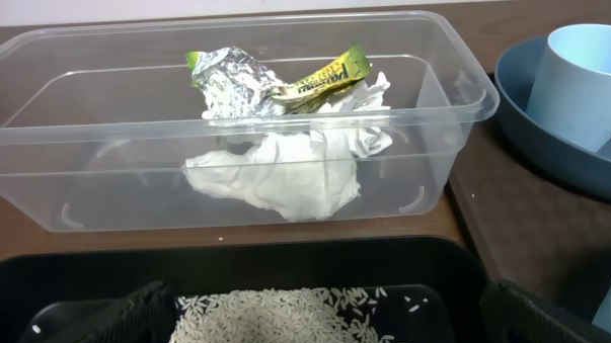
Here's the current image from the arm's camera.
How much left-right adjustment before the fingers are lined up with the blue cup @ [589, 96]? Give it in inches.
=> 6.8 in right
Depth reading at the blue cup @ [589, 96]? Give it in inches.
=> 8.3 in
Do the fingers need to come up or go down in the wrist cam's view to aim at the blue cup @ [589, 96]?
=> Up
